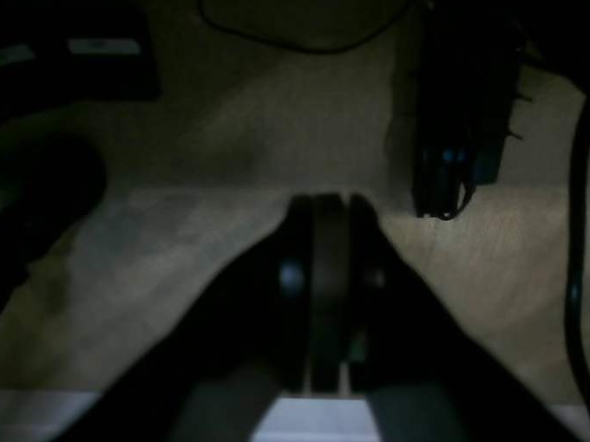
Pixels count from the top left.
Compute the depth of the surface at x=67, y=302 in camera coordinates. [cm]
100 cm, roughly.
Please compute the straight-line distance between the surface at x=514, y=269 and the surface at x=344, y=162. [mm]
The distance is about 391 mm.
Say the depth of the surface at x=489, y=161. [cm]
66 cm, roughly.
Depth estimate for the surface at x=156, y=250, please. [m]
Close to 0.89 m.
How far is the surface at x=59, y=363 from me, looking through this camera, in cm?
Depth: 113 cm.
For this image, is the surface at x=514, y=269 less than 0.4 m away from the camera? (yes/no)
No
